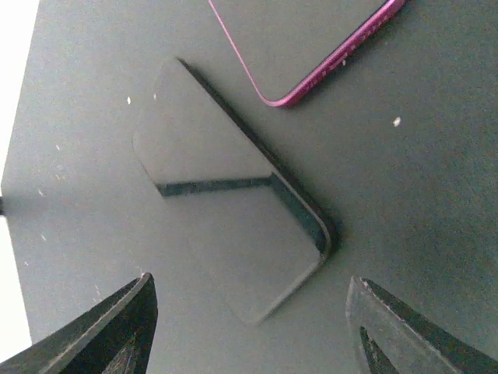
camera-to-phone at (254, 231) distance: 15.0 cm
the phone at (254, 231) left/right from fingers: right: 0.1 cm
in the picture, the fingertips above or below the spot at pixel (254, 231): below
